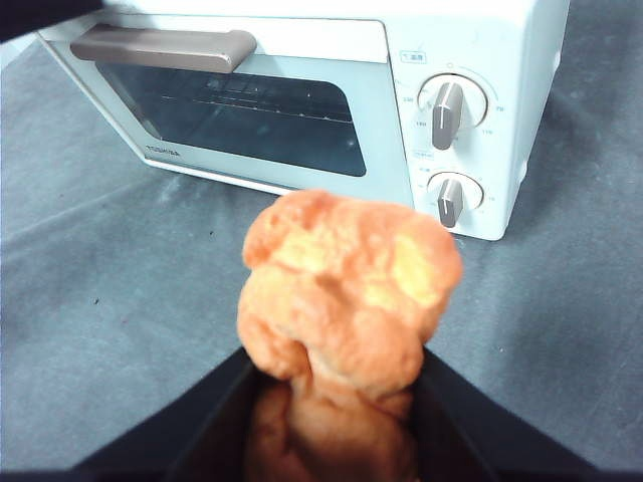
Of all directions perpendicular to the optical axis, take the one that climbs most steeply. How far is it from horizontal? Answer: Roughly 37°.
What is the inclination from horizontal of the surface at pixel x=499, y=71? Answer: Roughly 90°.
